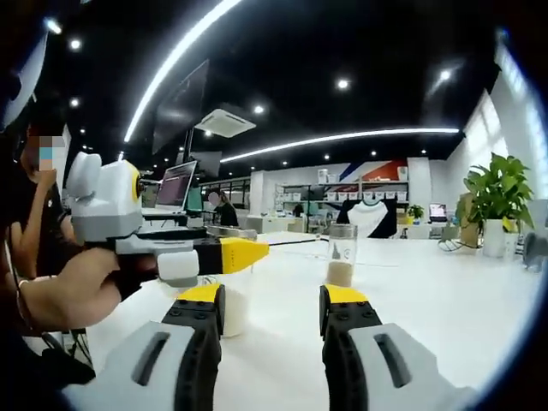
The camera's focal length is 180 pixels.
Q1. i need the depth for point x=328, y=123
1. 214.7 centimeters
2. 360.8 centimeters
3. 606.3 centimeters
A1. 2

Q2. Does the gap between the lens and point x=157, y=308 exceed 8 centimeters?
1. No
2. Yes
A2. 2

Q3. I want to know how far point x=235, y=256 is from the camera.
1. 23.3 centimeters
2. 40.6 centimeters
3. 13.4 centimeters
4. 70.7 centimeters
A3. 3

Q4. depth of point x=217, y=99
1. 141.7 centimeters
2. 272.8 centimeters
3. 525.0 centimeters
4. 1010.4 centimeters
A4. 2

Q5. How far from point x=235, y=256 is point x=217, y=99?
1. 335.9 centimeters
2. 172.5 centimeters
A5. 1

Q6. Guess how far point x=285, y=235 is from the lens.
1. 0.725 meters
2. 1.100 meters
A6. 2

